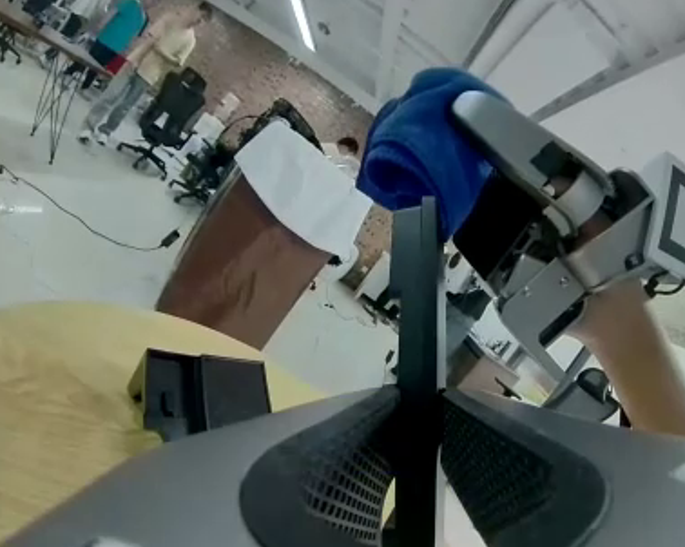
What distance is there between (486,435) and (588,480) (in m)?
0.03

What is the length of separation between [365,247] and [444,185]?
4.23 meters

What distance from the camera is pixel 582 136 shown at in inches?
68.96

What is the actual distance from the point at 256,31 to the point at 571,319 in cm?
610.4

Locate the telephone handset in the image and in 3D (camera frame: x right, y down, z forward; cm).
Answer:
(414, 346), at (2.7, 2.9, 10.2)

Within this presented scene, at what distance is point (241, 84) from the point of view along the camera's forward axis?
4131mm

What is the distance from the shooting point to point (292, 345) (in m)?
2.29

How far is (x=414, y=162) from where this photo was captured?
0.14 metres

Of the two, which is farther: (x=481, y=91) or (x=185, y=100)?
(x=185, y=100)

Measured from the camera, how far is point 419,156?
137 millimetres

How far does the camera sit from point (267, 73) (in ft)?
13.53

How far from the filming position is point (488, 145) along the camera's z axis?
0.13 metres

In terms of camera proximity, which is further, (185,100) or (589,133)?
(185,100)

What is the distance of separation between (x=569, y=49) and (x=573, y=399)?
7.278 ft

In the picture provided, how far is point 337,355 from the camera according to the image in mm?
2541

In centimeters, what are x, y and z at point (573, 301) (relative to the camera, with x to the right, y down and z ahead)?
(12.8, 1.8, 11.8)

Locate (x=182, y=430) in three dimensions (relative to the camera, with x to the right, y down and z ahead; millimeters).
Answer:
(-142, 131, 213)

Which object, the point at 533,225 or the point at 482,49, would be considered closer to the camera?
the point at 533,225
